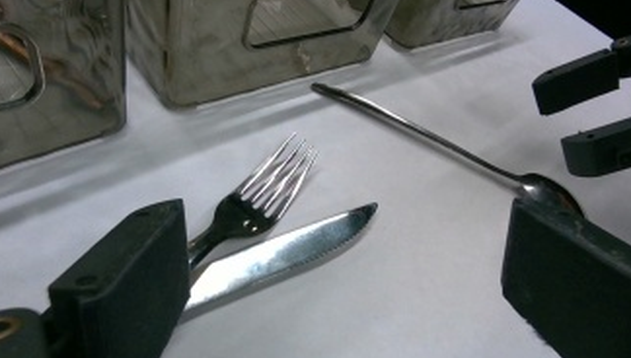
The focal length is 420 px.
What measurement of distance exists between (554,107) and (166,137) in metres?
0.215

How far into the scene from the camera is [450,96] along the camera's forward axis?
0.295 meters

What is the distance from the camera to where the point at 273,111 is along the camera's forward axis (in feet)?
0.754

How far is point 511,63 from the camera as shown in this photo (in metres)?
0.359

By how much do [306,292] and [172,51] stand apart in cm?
11.7

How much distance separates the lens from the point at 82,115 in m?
0.169

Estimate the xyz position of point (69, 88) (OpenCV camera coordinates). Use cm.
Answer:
(-9.1, -3.3, 15.5)

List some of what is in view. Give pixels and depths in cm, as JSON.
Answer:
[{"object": "fork", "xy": [256, 197], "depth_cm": 18.9}]

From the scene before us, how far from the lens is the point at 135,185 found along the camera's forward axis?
175 mm

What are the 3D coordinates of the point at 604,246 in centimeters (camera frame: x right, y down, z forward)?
(5.0, 1.2, 7.2)

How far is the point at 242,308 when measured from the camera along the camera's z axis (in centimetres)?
15.6

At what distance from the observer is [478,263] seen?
8.09 inches

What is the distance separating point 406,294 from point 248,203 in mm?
79

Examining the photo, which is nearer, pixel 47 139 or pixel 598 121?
pixel 47 139

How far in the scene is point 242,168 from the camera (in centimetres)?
19.9

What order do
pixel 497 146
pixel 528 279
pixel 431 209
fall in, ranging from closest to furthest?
pixel 528 279, pixel 431 209, pixel 497 146

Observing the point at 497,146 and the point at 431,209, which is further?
the point at 497,146

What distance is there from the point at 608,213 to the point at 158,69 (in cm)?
27.7
